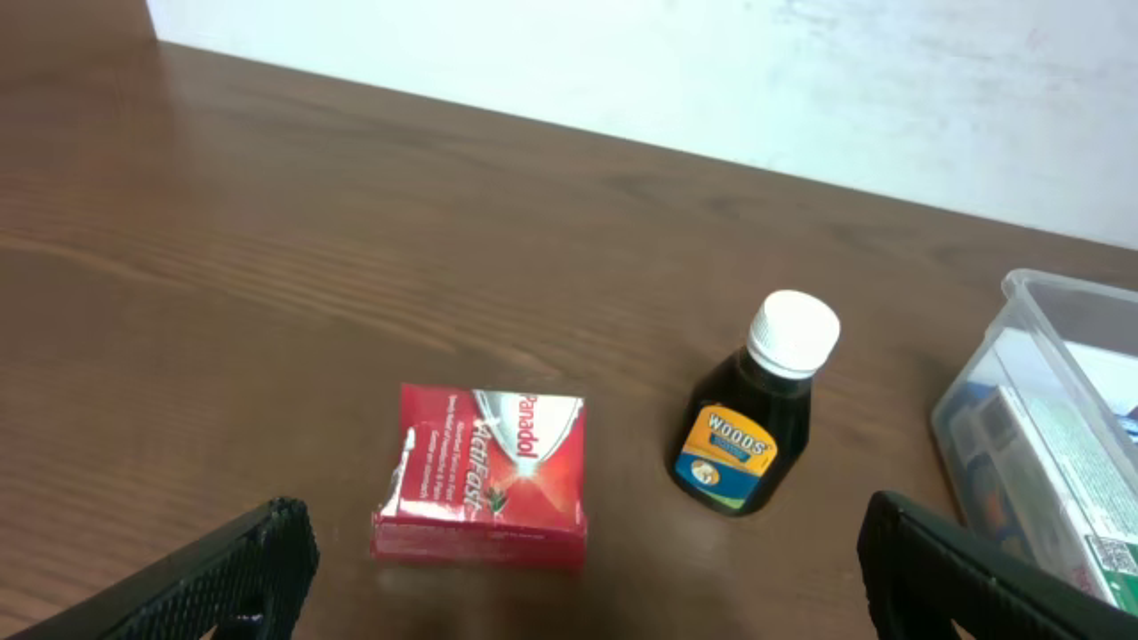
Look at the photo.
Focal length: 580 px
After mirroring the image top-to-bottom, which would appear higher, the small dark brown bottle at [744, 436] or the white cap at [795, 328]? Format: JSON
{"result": "the small dark brown bottle"}
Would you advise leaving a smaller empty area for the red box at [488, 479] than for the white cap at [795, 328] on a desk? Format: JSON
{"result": "no"}
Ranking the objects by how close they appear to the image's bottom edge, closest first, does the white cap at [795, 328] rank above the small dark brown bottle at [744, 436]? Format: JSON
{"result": "no"}
